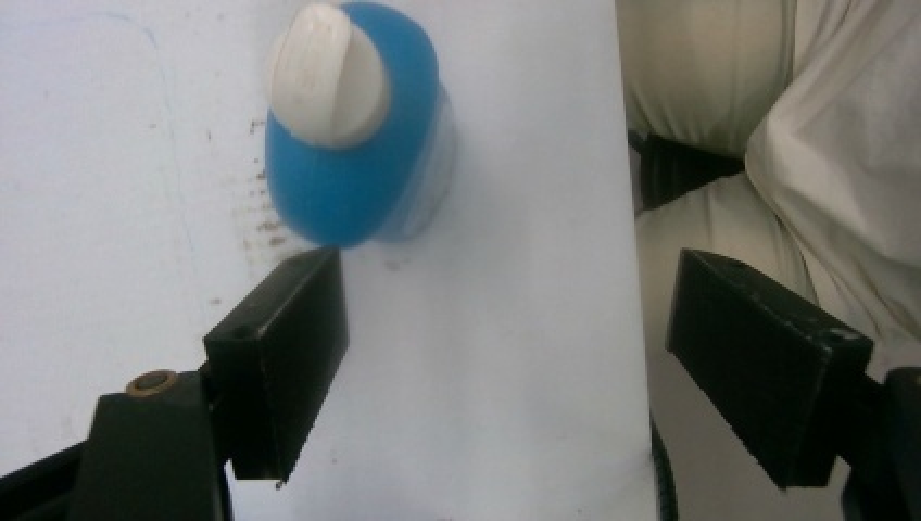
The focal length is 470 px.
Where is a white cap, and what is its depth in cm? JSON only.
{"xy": [326, 90], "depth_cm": 11.8}
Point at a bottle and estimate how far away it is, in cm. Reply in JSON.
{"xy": [359, 122], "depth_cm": 12.5}
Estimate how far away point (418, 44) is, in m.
0.150
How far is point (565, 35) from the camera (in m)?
0.302
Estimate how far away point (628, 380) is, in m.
0.321
